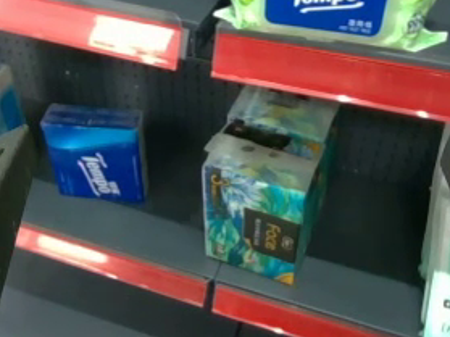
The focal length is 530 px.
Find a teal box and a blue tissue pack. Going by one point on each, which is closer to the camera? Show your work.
Teal box: pixel (266, 187), depth ≈ 62.4 cm
Blue tissue pack: pixel (91, 152), depth ≈ 79.4 cm
Depths: 62.4 < 79.4
Closer to the camera: teal box
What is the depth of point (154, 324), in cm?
111.8
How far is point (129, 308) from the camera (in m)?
1.15
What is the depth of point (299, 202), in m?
0.62
